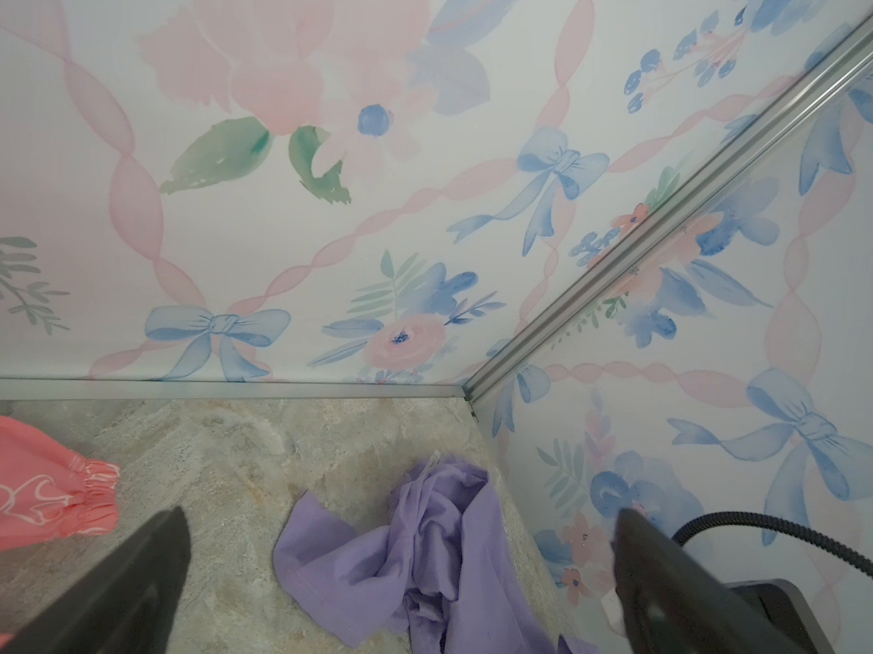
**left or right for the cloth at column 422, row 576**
The cloth at column 422, row 576? right.

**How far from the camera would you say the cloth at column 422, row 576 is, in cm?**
Roughly 44.3 cm from the viewpoint.

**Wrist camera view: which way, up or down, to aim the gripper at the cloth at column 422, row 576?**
Should be down.

